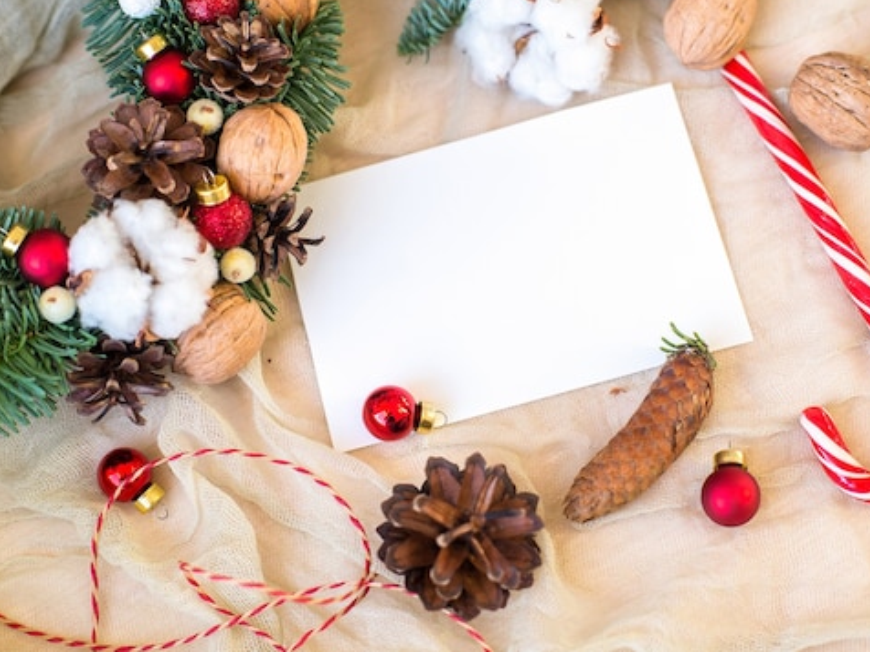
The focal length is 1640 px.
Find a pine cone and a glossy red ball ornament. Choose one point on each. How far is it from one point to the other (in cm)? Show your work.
Pine cone: pixel (461, 536), depth ~ 54.1 cm
Glossy red ball ornament: pixel (397, 413), depth ~ 57.7 cm
Offset across the image ~ 4.3 cm
Depth offset = 57.7 - 54.1 = 3.6 cm
Straight-line distance = sqrt(offset across the image**2 + depth offset**2) = sqrt(4.3**2 + 3.6**2) = 5.6 cm
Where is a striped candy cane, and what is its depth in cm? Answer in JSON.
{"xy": [865, 305], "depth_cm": 58.7}
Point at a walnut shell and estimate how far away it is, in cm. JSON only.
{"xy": [843, 101], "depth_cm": 59.0}
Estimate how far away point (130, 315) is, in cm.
52.8
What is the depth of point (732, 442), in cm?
59.3
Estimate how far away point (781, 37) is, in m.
0.624
